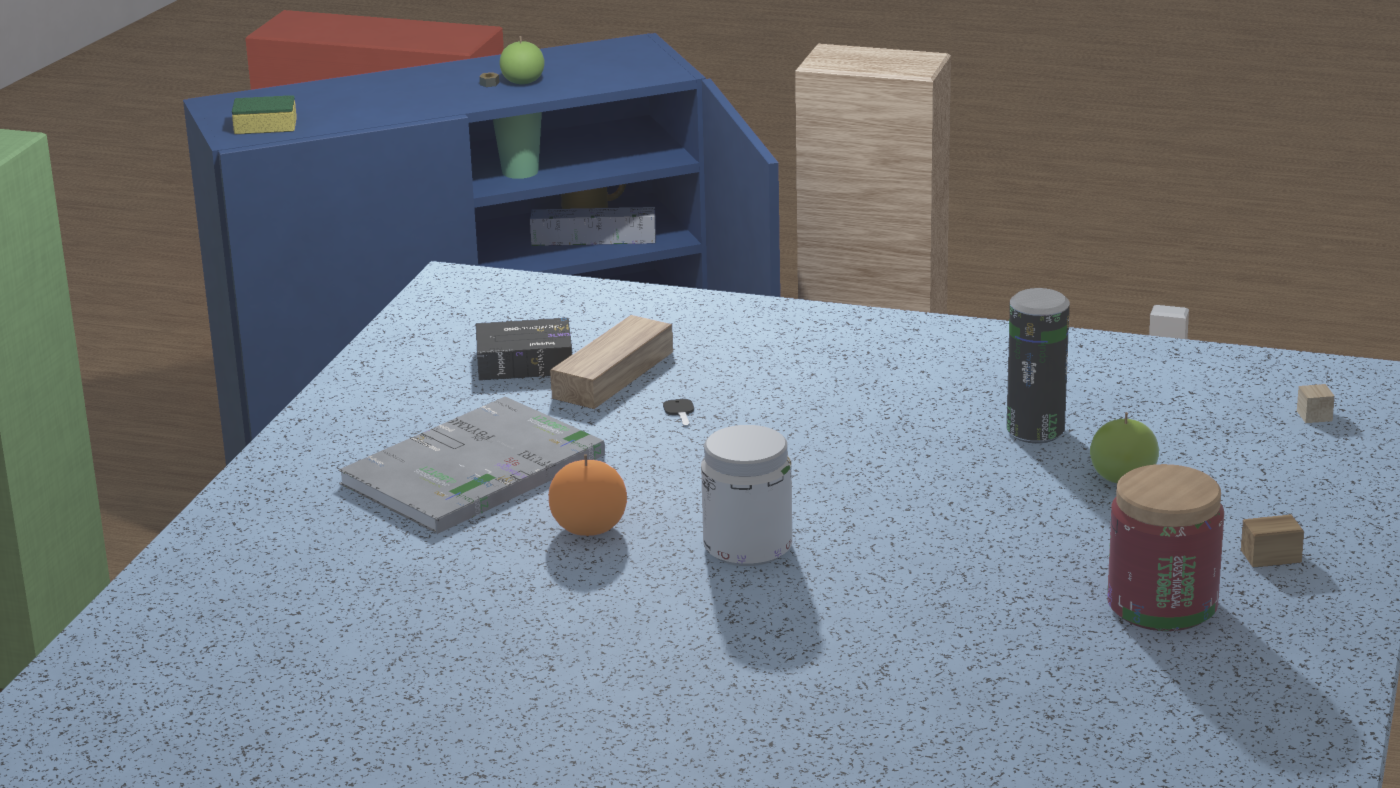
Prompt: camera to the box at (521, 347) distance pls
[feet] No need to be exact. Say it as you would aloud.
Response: Eight feet

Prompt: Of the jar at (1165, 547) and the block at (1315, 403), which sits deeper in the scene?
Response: The block

